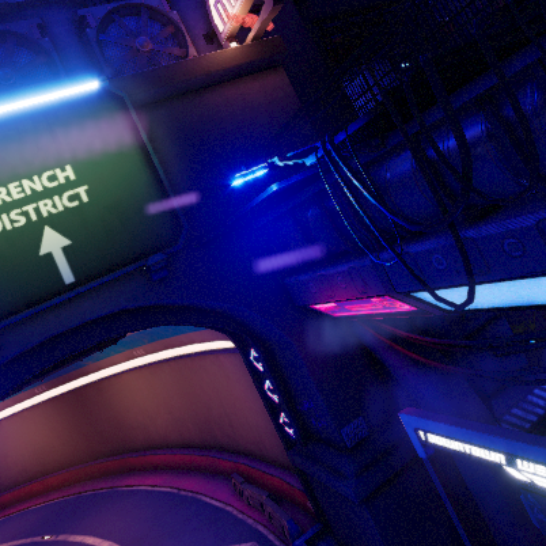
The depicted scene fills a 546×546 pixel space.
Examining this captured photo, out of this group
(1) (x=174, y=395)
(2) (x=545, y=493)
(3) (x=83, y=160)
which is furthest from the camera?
(1) (x=174, y=395)

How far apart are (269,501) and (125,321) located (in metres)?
12.1

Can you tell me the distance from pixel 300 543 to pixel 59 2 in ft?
77.6

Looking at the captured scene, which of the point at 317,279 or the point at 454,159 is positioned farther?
the point at 317,279

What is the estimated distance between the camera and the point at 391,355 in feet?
47.9

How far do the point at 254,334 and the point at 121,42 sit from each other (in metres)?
12.7

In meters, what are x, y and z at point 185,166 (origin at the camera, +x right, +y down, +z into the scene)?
(-2.99, -3.62, 14.04)

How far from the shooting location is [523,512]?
1393 centimetres

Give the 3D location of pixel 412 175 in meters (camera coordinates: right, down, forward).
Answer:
(2.66, -1.94, 8.69)

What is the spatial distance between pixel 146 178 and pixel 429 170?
326 inches

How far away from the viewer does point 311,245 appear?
12666 millimetres

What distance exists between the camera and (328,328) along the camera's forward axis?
15.5 meters

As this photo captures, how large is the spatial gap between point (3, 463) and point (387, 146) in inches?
1878

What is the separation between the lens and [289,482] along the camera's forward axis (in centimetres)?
2170

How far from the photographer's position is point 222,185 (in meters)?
14.5

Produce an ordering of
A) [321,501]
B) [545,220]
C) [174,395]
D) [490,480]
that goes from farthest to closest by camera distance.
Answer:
[174,395], [321,501], [490,480], [545,220]

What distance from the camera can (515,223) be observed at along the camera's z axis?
24.0 ft

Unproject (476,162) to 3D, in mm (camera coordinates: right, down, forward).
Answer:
(3302, -1879, 7472)

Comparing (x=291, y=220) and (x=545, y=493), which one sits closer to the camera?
(x=545, y=493)

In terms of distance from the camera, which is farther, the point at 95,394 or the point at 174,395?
the point at 95,394

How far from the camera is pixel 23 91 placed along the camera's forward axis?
47.2 ft

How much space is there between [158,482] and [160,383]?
270 inches

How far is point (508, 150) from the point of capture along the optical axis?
6792mm
